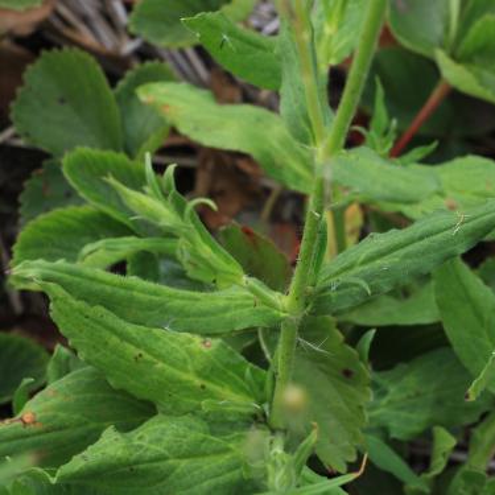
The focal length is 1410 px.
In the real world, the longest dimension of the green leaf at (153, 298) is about 2 inches.
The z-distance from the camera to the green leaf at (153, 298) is 12 inches.
